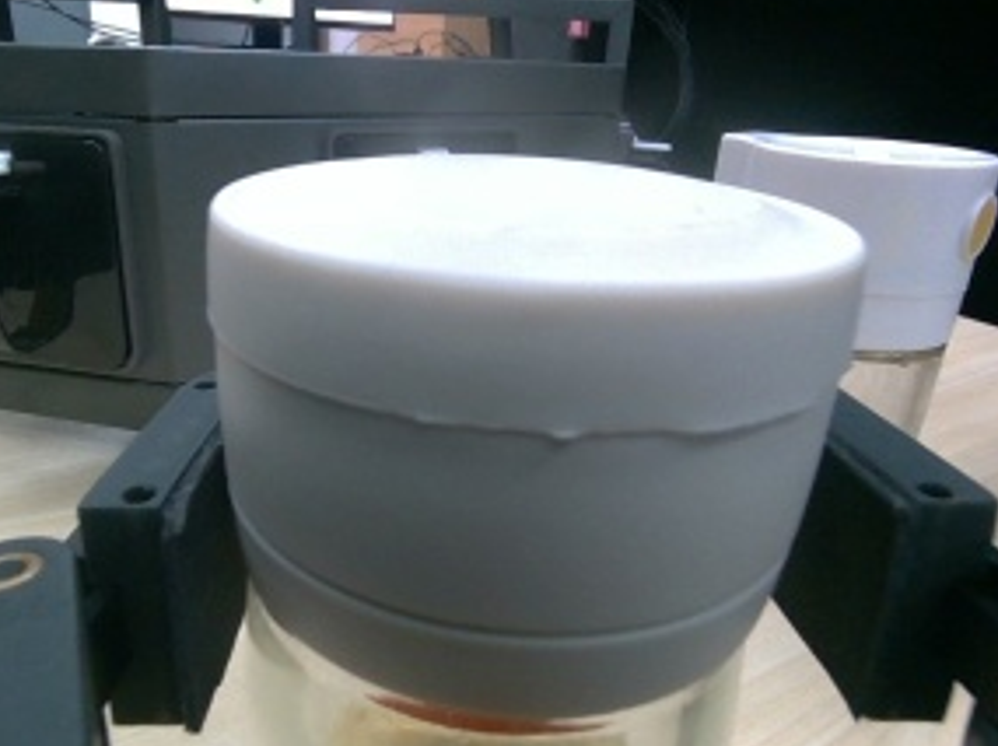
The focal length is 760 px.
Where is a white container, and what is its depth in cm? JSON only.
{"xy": [534, 337], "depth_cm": 5.2}
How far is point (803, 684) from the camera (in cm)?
18.4
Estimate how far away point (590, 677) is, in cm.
6.4
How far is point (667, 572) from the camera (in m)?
0.06
